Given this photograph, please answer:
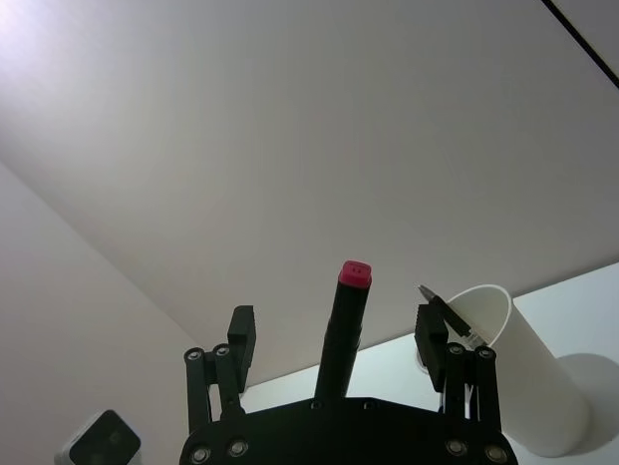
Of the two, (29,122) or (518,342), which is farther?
(29,122)

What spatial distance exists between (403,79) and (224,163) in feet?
0.951

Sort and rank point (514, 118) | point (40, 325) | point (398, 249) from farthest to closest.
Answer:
point (40, 325) > point (398, 249) > point (514, 118)

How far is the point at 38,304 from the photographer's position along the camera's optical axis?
0.824 meters

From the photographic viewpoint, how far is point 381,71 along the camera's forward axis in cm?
39.1

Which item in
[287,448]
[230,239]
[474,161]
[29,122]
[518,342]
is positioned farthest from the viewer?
[29,122]

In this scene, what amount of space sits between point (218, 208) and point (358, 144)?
283 mm

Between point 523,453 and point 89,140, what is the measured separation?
76.8 centimetres

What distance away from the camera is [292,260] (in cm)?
62.8

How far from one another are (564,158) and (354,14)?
0.239 m

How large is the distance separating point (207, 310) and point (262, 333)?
14.4cm

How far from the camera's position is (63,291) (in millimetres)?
863

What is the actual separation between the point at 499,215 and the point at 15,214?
0.981 metres

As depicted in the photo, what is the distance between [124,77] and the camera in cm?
56.4

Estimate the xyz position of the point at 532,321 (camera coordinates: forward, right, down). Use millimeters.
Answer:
(414, 239, 95)

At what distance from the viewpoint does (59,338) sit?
0.820 m

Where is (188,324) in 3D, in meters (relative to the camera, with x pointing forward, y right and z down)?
(0.955, -0.295, 0.226)

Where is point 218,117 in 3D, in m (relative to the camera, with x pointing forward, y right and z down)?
(0.525, -0.122, -0.155)

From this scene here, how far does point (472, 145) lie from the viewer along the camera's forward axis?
391 mm

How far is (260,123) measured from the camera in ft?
1.635

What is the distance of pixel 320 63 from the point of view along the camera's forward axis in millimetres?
415

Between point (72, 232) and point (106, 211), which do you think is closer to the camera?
point (106, 211)

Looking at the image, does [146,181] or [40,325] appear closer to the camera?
[146,181]
